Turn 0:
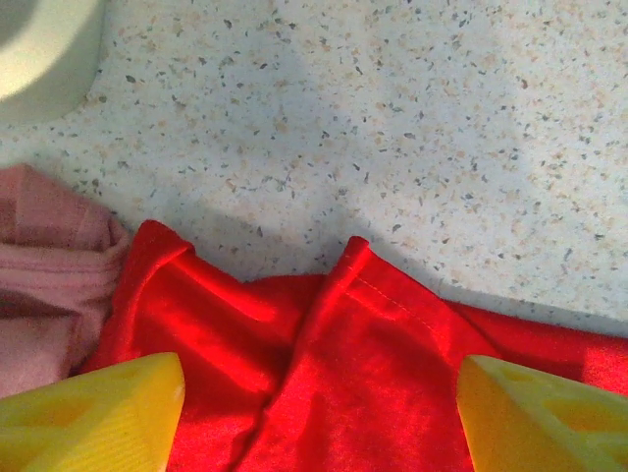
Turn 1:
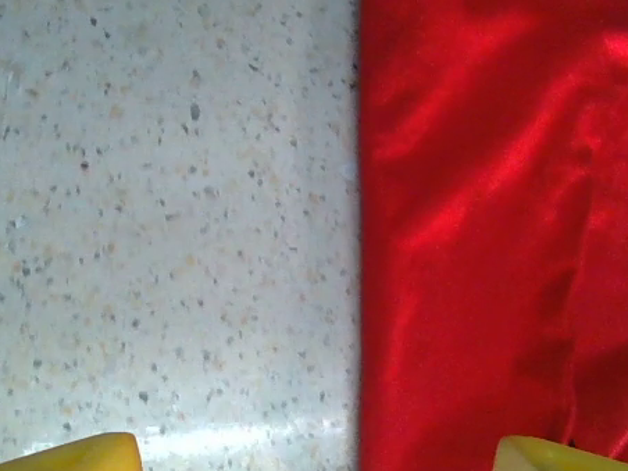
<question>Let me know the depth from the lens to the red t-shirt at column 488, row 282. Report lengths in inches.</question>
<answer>I'd say 9.8 inches.</answer>
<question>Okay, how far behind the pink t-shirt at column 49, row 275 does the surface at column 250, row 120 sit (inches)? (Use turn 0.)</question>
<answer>The surface at column 250, row 120 is farther by 1.2 inches.</answer>
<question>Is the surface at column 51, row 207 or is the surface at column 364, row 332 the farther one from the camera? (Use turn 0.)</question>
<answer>The surface at column 364, row 332 is the more distant one.</answer>
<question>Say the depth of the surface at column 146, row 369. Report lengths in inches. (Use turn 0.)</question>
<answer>I'd estimate 3.2 inches.</answer>
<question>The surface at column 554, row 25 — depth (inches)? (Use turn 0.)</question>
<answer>The camera is 6.9 inches from the surface at column 554, row 25.</answer>
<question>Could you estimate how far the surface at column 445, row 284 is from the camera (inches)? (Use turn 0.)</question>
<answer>6.7 inches or so.</answer>
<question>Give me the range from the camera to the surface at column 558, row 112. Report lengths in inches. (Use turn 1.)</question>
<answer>That's 9.8 inches.</answer>
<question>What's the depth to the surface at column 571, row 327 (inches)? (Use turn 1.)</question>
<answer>Estimated at 10.8 inches.</answer>
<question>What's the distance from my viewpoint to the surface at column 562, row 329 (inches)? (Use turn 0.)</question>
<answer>Its depth is about 6.7 inches.</answer>
